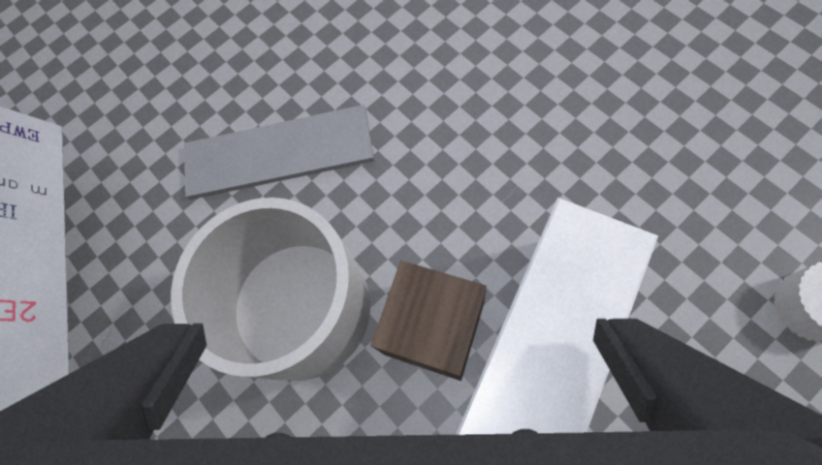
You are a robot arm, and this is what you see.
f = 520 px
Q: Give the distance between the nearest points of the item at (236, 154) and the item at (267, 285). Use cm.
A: approximately 2.8 cm
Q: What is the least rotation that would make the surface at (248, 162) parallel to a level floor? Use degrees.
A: approximately 0°
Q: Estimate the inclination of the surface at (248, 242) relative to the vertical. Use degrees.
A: approximately 2°
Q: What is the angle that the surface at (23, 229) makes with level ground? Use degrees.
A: approximately 65°
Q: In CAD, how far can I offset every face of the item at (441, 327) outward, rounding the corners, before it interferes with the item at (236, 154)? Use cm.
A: approximately 5.0 cm
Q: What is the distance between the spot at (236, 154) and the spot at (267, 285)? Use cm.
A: approximately 5.8 cm
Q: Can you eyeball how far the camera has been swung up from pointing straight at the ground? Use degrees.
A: approximately 20°
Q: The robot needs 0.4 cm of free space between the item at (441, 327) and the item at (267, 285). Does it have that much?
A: yes
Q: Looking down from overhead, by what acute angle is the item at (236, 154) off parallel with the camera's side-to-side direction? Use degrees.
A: approximately 10°
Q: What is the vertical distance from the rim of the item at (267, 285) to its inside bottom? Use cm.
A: approximately 3.4 cm
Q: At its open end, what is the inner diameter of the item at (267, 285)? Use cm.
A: approximately 4.5 cm
